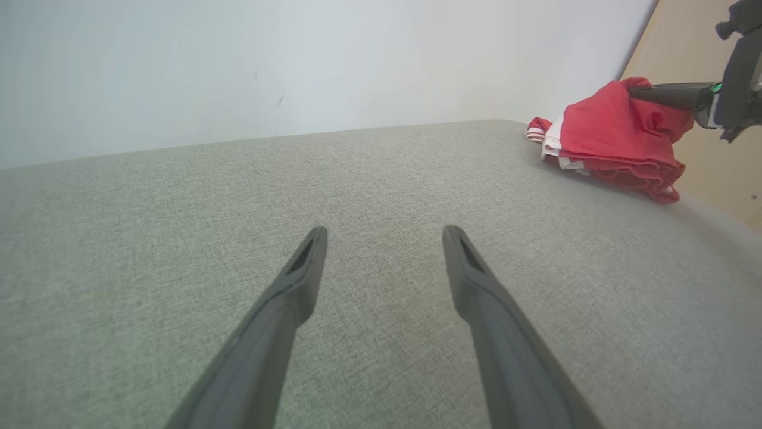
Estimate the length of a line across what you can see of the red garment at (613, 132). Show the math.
Real span: about 13.2 cm
Edges: (598, 178), (633, 77)
Span in the image = sqrt((633 - 598)^2 + (178 - 77)^2) = 107 px
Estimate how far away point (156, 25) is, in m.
0.327
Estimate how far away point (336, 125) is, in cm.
53.4
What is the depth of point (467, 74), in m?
0.650
